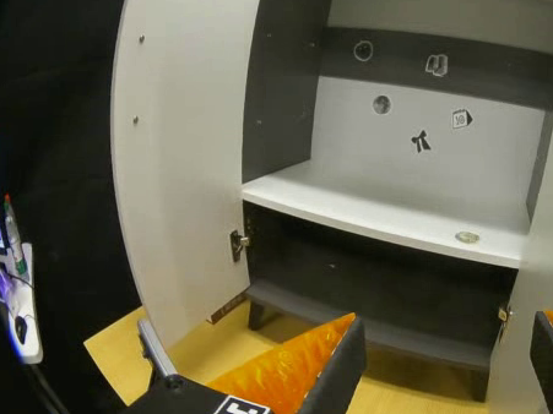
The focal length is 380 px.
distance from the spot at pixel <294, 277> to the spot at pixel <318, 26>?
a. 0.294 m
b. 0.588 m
b. 0.588 m
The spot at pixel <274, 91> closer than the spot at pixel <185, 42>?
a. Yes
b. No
b. No
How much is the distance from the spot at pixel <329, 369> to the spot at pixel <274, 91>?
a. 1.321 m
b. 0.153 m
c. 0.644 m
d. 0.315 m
c. 0.644 m
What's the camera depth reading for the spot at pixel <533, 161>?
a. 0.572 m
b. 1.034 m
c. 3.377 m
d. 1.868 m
a. 0.572 m
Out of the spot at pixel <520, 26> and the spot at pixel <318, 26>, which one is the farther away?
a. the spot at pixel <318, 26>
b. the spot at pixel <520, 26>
a. the spot at pixel <318, 26>
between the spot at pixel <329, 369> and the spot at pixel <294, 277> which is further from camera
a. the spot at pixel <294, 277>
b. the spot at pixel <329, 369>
a. the spot at pixel <294, 277>
